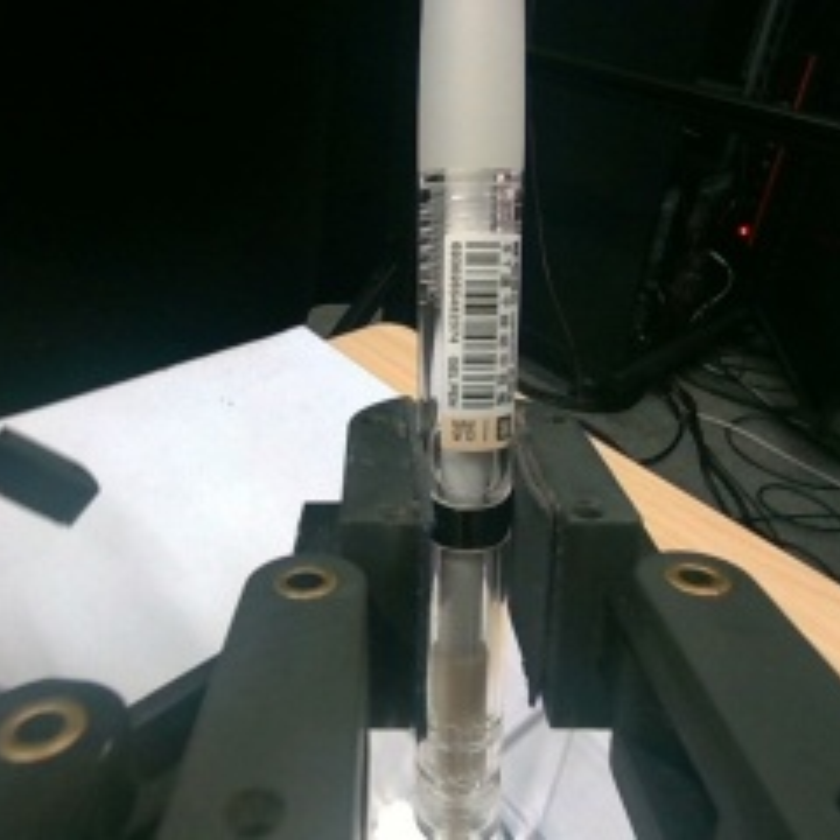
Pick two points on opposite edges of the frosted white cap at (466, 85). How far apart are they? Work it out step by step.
Physical size: about 1.1 cm
Edges: (421, 85), (523, 85)
Size in pixels = 523 - 421 = 102 px
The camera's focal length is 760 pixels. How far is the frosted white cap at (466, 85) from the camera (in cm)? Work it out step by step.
Distance from the camera = focal length * physical size / size in pixels = 760 * 1.1 / 102 = 8.2 cm
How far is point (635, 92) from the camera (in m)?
1.083
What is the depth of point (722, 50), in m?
1.798
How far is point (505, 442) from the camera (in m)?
0.090
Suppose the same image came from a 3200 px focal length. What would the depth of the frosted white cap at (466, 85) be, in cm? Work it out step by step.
Distance from the camera = focal length * physical size / size in pixels = 3200 * 1.1 / 102 = 34.5 cm
